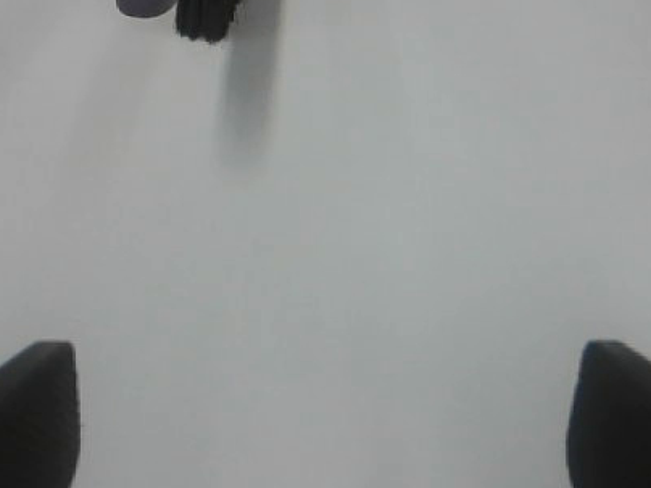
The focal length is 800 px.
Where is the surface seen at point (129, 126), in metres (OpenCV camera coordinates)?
(-0.115, -0.069, 0.470)

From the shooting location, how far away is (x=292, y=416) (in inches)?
14.51

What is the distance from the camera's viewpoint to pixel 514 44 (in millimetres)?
529

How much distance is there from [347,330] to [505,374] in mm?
77

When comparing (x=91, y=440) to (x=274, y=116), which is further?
(x=274, y=116)

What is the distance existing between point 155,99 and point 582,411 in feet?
1.339

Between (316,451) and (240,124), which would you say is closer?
(316,451)

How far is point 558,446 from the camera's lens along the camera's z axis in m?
0.365

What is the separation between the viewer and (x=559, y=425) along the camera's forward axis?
0.371m

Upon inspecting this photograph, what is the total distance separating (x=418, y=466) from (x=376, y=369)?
0.158 feet

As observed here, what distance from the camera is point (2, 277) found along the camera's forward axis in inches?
15.95

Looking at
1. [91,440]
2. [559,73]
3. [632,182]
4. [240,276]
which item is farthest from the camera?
[559,73]

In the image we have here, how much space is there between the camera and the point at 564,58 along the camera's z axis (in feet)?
1.714

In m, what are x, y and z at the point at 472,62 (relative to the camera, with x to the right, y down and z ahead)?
(0.096, -0.118, 0.517)

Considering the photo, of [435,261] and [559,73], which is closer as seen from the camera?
[435,261]

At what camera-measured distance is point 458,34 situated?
53.3 cm

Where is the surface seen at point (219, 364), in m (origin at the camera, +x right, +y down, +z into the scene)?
(-0.049, 0.056, 0.382)

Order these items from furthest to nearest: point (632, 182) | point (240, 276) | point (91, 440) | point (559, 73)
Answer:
point (559, 73), point (632, 182), point (240, 276), point (91, 440)

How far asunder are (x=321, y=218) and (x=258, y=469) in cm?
14.0

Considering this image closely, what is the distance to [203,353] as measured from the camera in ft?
1.263

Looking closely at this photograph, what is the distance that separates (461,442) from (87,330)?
7.14 inches

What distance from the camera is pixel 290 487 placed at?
0.350 m

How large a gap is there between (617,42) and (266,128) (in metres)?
0.247
